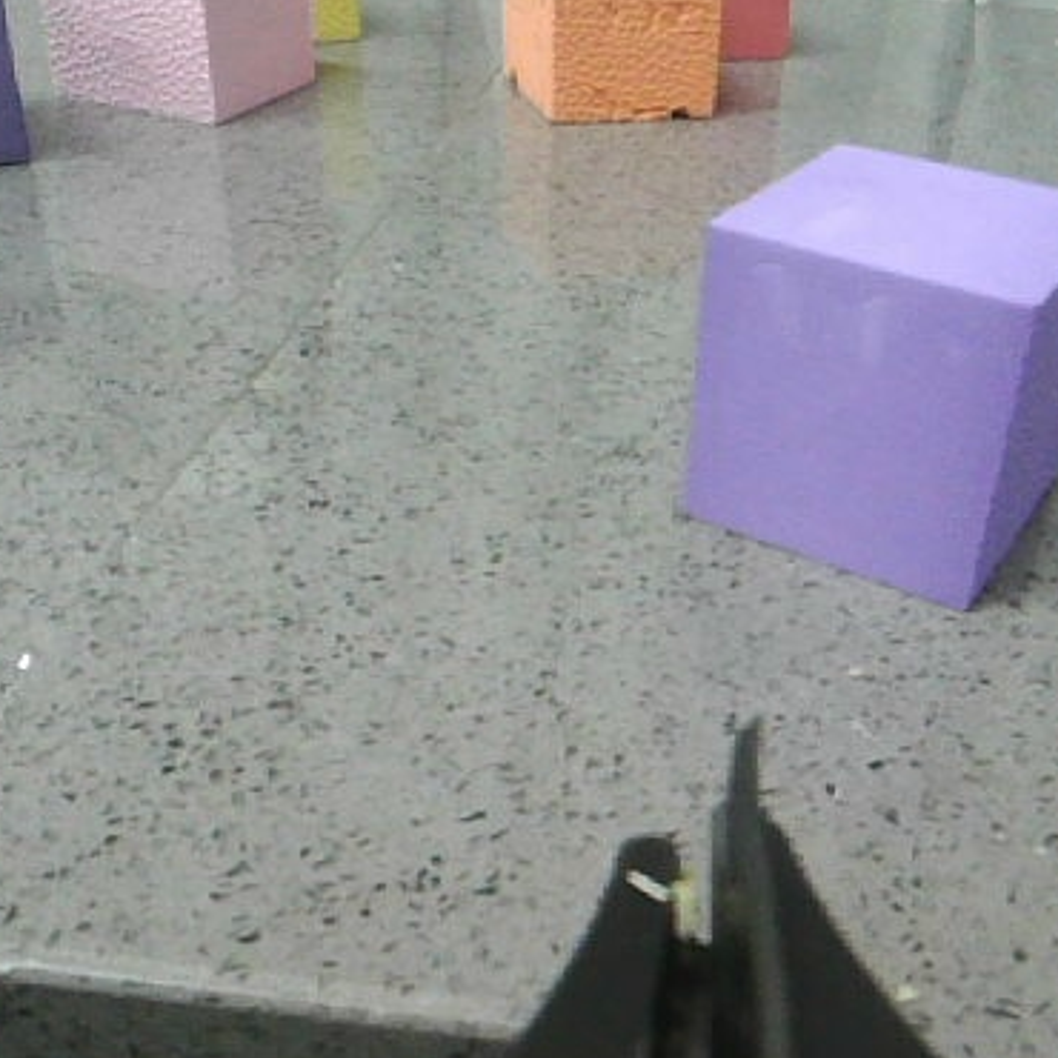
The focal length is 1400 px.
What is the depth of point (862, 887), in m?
0.20
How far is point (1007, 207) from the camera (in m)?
0.26
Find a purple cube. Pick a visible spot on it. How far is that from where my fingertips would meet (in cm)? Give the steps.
Where the fingertips would meet: at (716, 939), depth ≈ 11.7 cm
Purple cube: at (896, 367), depth ≈ 23.8 cm
Forward = object depth − fingertip depth = 23.8 − 11.7 = 12.1 cm
Right of the fingertips ≈ 3.4 cm
Down from the fingertips ≈ -6.3 cm
Distance = √(forward² + right² + down²) = √(12.1² + 3.4² + (-6.3)²) = 14.1 cm
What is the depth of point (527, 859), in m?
0.20
